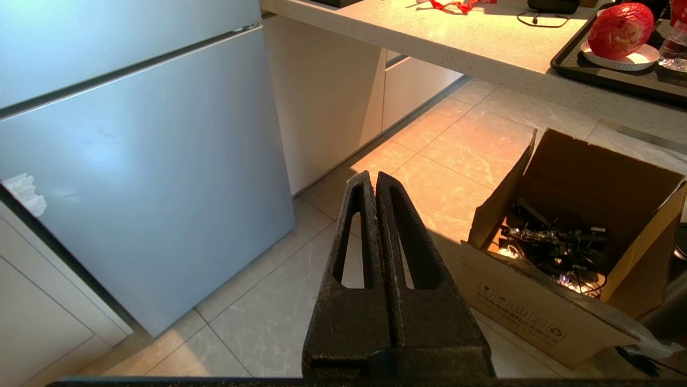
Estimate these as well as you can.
<question>Estimate how far from the lens the spot at pixel (156, 93) is. Answer in centimetres. Number only.</question>
<answer>73</answer>
<question>So how far away from us is the spot at pixel (363, 102) in this picture in centimetres? Number only.</question>
<answer>142</answer>
<question>For this image, is the camera closer to the spot at pixel (438, 147) or not, when compared with the spot at pixel (556, 360)? (yes/no)</question>
<answer>No.</answer>
